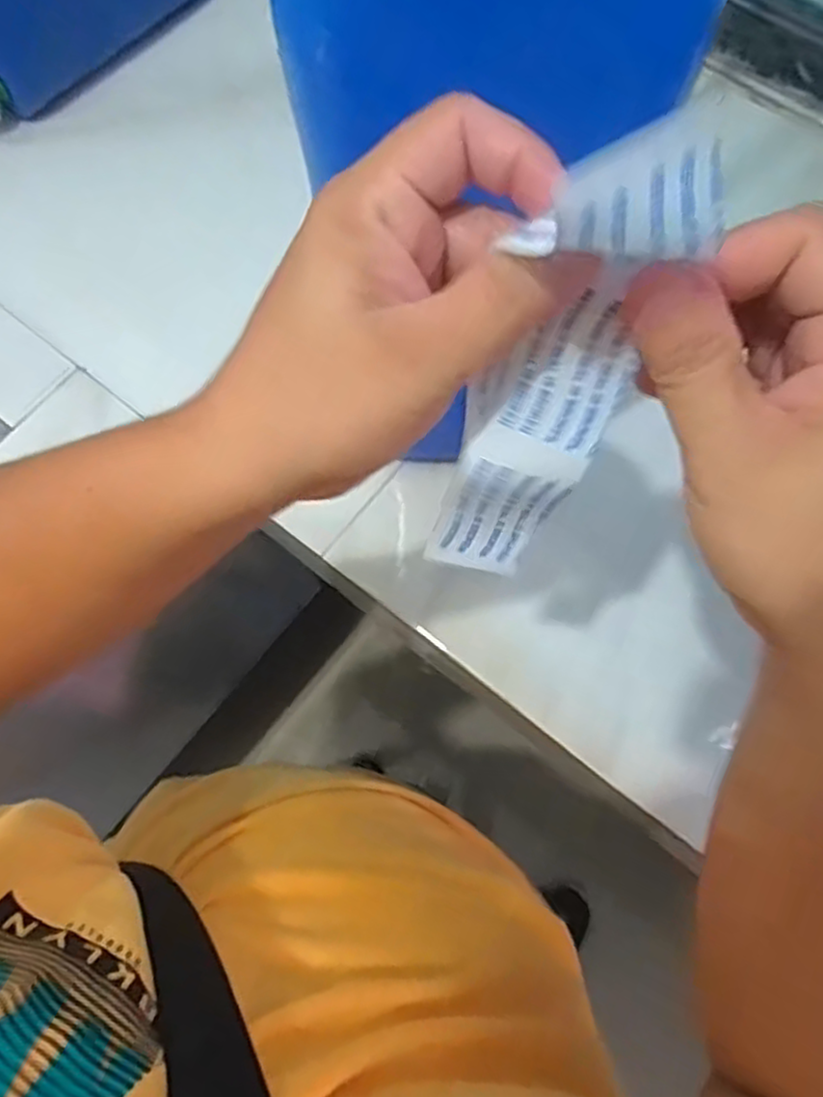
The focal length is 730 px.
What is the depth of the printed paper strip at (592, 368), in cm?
22.8
